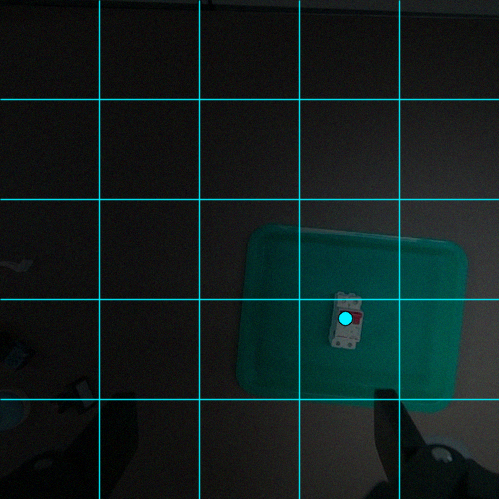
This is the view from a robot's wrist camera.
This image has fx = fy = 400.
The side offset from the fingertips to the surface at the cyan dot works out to 104 millimetres right.
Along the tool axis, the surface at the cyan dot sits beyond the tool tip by 396 millimetres.
